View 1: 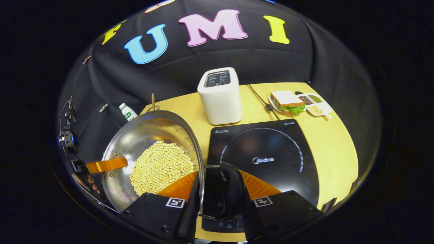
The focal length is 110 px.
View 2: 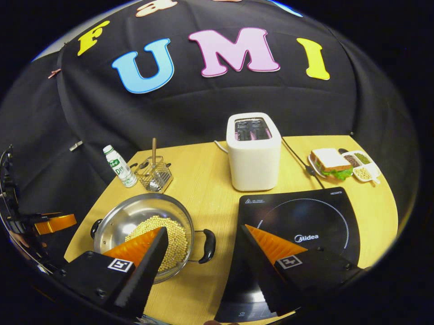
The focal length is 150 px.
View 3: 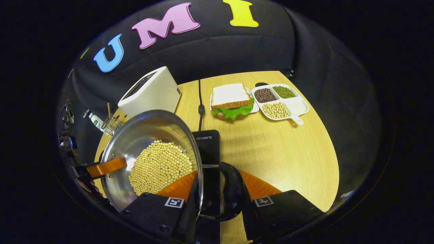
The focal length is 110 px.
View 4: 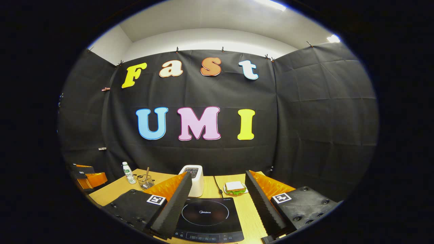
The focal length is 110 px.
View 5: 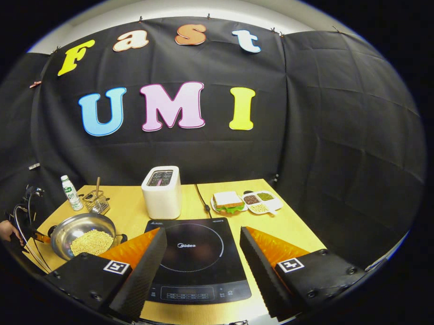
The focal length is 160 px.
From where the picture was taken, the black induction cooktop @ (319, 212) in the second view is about 241 mm away.
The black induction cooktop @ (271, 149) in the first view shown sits 246 mm from the camera.
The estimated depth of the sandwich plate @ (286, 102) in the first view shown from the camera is 357 mm.
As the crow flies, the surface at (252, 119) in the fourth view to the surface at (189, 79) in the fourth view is 772 mm.
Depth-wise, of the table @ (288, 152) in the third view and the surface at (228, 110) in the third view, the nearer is the table @ (288, 152) in the third view.
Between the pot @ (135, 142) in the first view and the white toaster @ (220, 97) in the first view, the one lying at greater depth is the white toaster.
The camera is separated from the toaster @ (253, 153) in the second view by 317 mm.
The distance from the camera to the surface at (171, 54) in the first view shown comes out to 533 mm.
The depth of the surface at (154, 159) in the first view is 204 mm.
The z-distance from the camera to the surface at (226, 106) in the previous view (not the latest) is 1031 mm.
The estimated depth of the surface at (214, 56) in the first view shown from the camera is 584 mm.
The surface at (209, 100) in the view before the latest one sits 1017 mm from the camera.
